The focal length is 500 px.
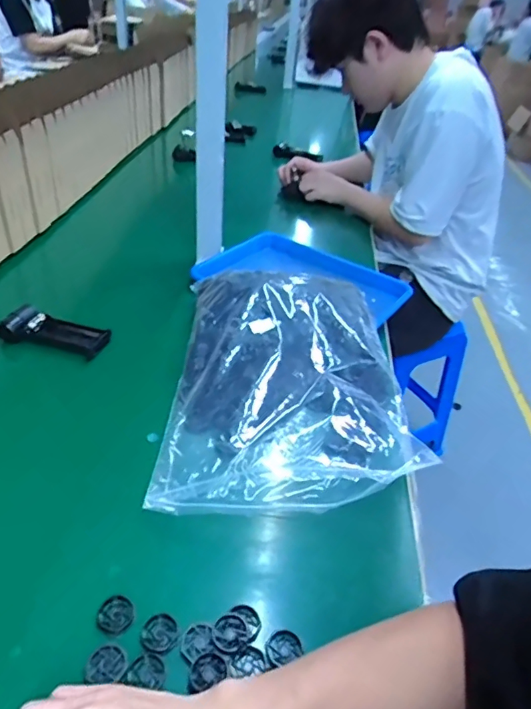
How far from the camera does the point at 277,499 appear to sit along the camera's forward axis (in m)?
0.547

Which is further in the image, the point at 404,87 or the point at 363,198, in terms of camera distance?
the point at 404,87

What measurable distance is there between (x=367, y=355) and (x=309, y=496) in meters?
0.201

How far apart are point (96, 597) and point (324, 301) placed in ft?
1.929

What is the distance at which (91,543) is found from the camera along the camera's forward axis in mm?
820

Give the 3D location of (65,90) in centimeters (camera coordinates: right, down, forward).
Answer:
(-41.9, -55.3, 104.2)

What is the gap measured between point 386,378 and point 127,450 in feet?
1.529

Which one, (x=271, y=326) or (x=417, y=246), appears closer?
(x=271, y=326)

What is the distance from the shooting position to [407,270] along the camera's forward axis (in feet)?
3.714

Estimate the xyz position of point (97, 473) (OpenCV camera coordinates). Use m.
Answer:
(-0.283, 0.201, 0.840)

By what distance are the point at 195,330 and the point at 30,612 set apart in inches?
19.69

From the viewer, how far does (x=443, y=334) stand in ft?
4.088

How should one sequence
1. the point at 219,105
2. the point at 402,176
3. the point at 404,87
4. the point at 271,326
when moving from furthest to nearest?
1. the point at 404,87
2. the point at 402,176
3. the point at 219,105
4. the point at 271,326

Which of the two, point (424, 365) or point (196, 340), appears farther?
point (424, 365)

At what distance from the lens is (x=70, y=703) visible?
0.331 meters

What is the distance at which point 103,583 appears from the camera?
0.803 meters

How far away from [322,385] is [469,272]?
65.9 centimetres

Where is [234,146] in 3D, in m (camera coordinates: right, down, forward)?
(-0.109, -0.732, 1.751)

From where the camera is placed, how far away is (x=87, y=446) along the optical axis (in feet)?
2.760

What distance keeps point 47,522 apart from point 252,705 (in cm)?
59.0

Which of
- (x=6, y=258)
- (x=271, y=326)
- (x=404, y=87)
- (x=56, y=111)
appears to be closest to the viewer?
(x=271, y=326)

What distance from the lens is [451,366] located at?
1367 millimetres

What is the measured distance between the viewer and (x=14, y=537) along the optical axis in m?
0.775
